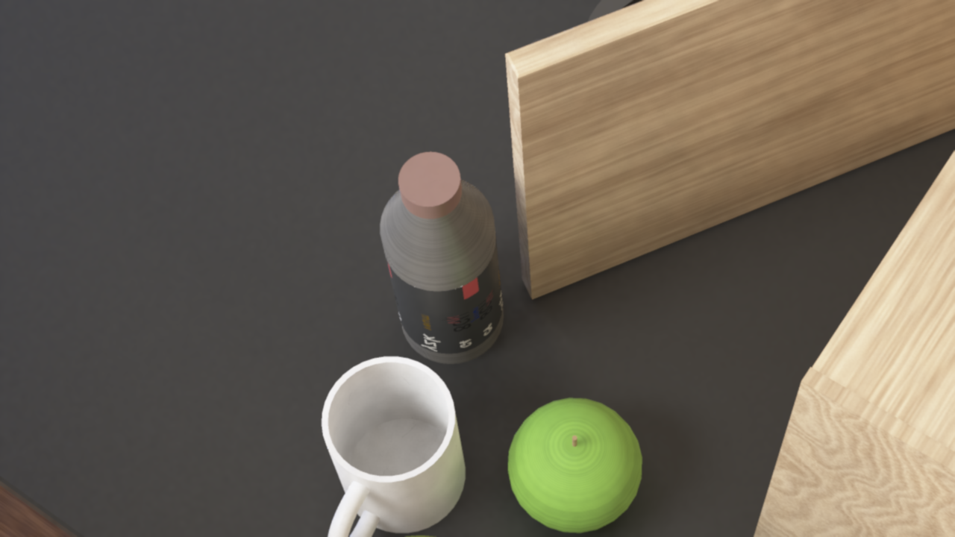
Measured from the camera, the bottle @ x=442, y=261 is 87.2 centimeters away.
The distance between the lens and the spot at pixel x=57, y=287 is 101.6 centimeters.
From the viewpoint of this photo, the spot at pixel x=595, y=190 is 90.6 centimeters away.
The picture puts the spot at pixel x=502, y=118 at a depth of 104.8 centimeters.
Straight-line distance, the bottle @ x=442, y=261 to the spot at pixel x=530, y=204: 5.6 centimeters.
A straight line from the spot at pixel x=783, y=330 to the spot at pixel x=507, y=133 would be 20.2 centimeters long.
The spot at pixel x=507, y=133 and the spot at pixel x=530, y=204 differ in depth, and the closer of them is the spot at pixel x=530, y=204.
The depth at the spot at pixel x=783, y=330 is 98.0 centimeters.
